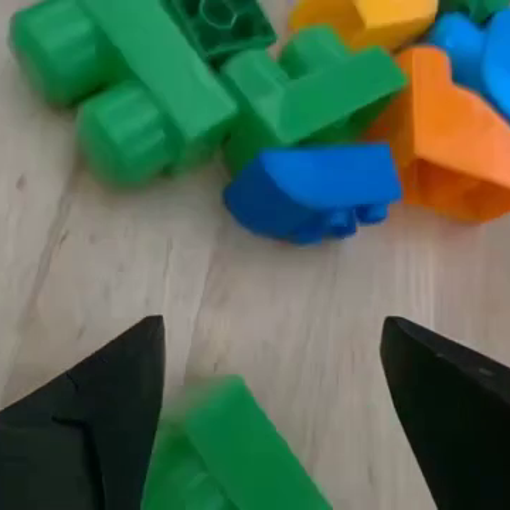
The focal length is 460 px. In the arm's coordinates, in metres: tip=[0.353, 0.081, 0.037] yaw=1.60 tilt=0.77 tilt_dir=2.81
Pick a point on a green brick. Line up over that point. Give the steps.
Green brick: pixel (231, 446)
Where the gripper would land: (226, 357)
Offset right in the image ≈ -0.006 m
Offset up in the image ≈ -0.025 m
Image right, in the arm's axes = (cos(yaw), sin(yaw)) = (cos(1.60), sin(1.60)) = (-0.029, 1.000)
Image up, in the arm's axes = (-sin(yaw), cos(yaw)) = (-1.000, -0.029)
Move = offset right × image right + offset up × image up = -0.006 × (-0.029, 1.000) + (-0.025) × (-1.000, -0.029) = (0.025, -0.005) m
New position = tip + move = (0.353, 0.081) + (0.025, -0.005) = (0.378, 0.076) m
Length of the move = √(0.025² + (-0.005)²) = 0.025 m
Already lined up (within 0.02 m)? 0.025 ≥ 0.02, so no
